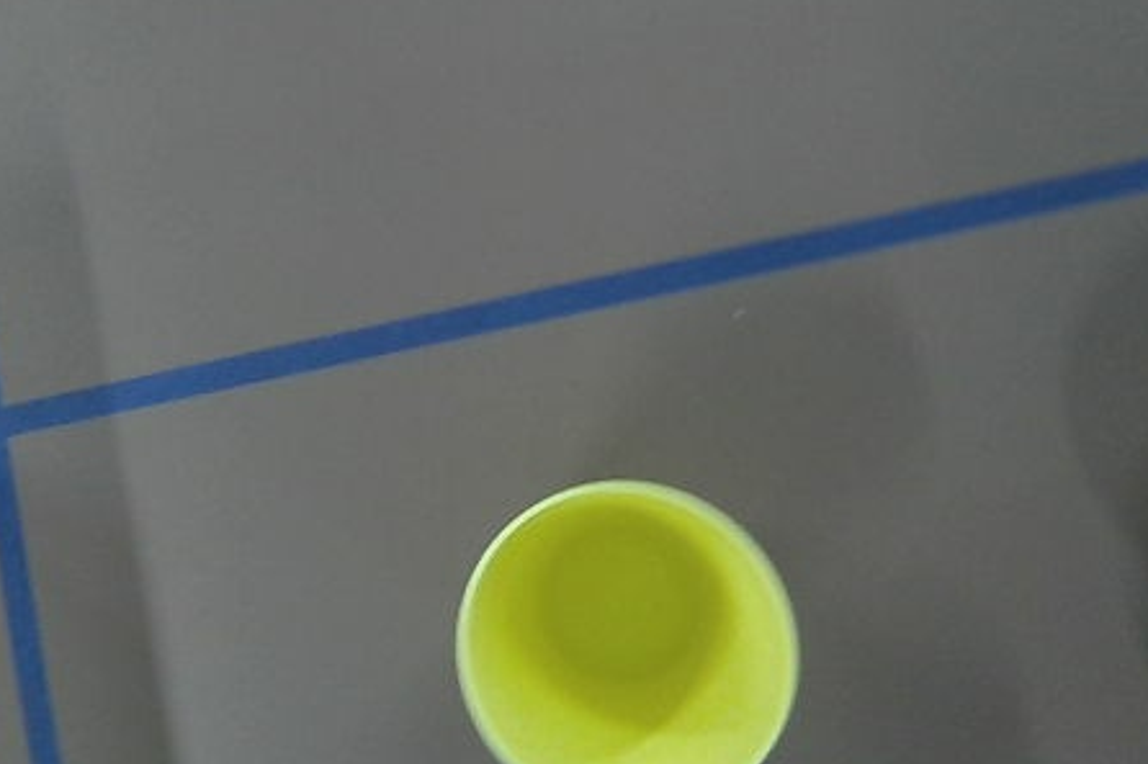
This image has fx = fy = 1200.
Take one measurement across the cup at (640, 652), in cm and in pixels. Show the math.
Real size ≈ 8.4 cm
Endpoints: (456, 652), (799, 652)
Size in pixels = 799 − 456 = 343 px
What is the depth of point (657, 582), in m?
0.339
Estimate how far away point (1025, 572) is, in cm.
33.1
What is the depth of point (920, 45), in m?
0.343
